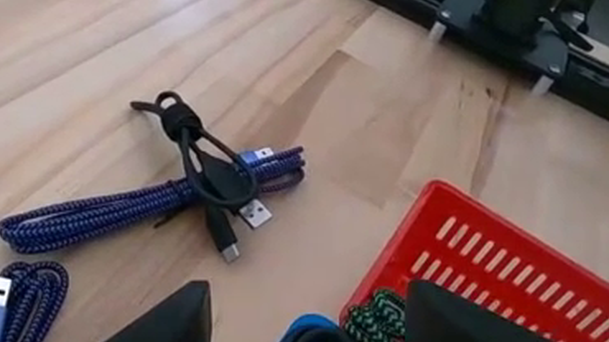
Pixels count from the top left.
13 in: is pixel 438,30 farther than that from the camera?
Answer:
Yes.
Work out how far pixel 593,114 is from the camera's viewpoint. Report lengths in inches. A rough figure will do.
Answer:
Roughly 20 in from the viewpoint.
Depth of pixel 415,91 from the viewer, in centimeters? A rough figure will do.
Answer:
I'd estimate 44 cm.
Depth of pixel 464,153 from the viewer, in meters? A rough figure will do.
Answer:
0.40 m, roughly.
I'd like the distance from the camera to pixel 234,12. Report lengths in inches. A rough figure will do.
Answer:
Maybe 18 in.
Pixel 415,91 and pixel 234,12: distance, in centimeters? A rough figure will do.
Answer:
Roughly 16 cm.
